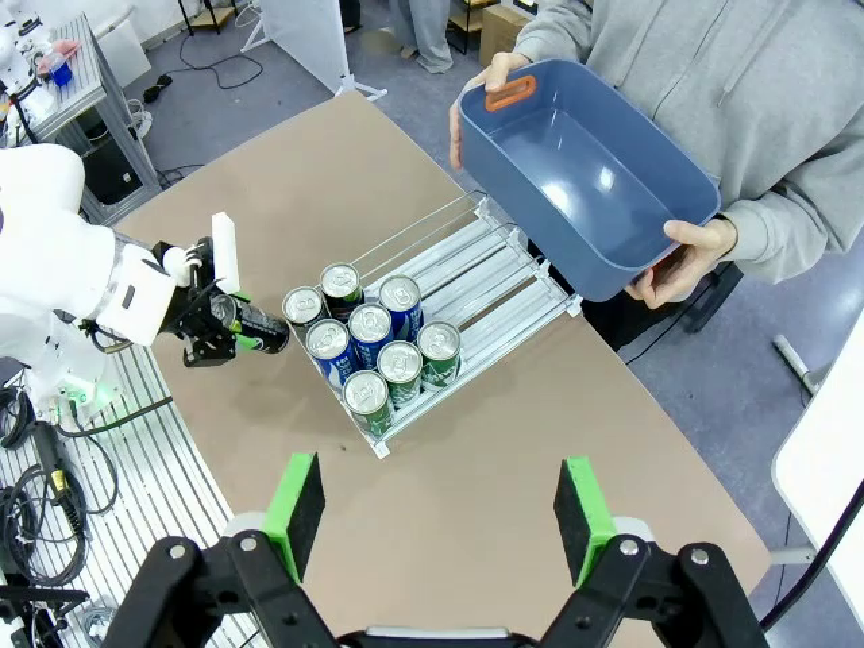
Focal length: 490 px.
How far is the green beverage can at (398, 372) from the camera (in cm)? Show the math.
Real size ≈ 4.5 cm
Edge pixels: (385, 379), (421, 363)
Size in the image = √((421 - 385)² + (379 - 363)²) = 39 px
Distance from the camera = focal length · real size / size in the image = 490 · 4.5 / 39 = 56.5 cm
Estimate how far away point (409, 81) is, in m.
2.16
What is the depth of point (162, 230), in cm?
79.9
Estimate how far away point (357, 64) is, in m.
2.23
